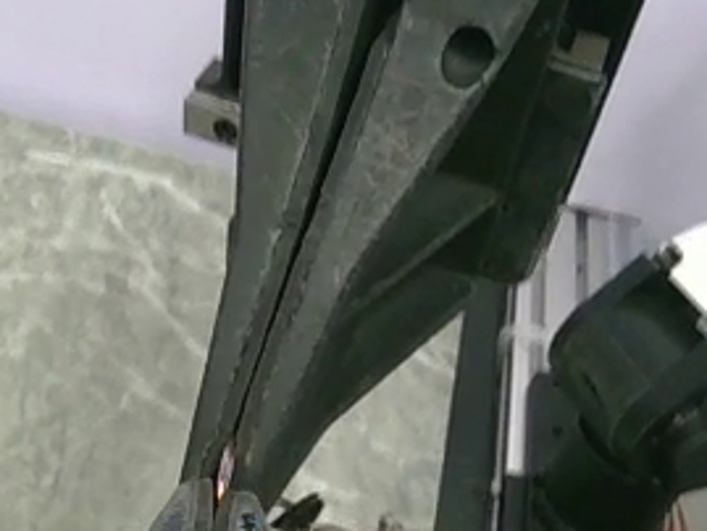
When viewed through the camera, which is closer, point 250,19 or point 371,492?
point 250,19

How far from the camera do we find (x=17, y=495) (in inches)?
18.84

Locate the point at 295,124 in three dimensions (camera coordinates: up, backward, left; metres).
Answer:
(0.020, -0.155, 0.009)

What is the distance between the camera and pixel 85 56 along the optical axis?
0.751 meters

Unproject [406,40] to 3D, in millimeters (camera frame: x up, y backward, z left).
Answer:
(32, -153, -7)

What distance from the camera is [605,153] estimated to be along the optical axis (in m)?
0.745

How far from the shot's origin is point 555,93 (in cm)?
17.9

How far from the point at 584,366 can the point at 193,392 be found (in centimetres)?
21.4

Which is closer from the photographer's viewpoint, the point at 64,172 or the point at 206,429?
the point at 206,429

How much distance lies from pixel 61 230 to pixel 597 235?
1.223 feet

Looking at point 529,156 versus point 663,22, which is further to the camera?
point 663,22

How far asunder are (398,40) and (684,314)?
1.060 ft

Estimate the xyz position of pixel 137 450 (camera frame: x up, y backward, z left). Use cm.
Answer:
(-9.5, -51.7, 11.1)

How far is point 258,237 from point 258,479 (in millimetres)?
36

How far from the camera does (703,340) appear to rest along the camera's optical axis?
17.03 inches

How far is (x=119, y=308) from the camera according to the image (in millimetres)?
597

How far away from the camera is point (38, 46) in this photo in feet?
2.463

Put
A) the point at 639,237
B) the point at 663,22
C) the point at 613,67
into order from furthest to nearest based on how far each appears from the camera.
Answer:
the point at 639,237 → the point at 663,22 → the point at 613,67

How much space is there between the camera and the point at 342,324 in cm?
16.0

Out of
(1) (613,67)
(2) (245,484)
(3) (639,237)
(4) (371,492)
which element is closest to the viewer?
(2) (245,484)

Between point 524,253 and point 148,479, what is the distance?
34.9cm

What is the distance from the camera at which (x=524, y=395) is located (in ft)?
1.997

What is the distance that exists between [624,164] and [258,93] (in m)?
0.626
